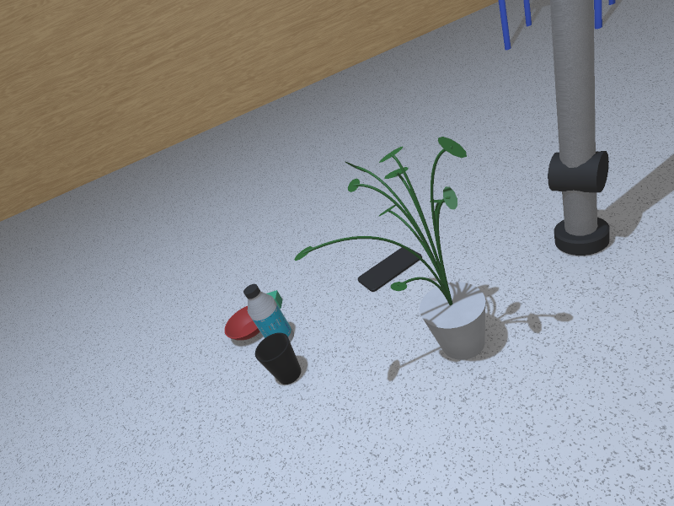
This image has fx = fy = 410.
### Please tell me the depth of the cup located at 283,363 as seen from the camera.
(a) 451mm
(b) 727mm
b

### Please tell me the depth of the bowl located at 241,325 as seen from the camera.
(a) 953mm
(b) 1682mm
a

### Is it the case that the phone located at 387,269 lies farther from the camera than the spot at pixel 461,192?
(a) No
(b) Yes
a

### The bottle located at 266,313: more than 360mm from the lens or not?
(a) Yes
(b) No
a

### distance from camera to the spot at pixel 415,505?
(a) 326mm
(b) 519mm
b

### Estimate depth: the spot at pixel 386,130.
(a) 843mm
(b) 1701mm
b

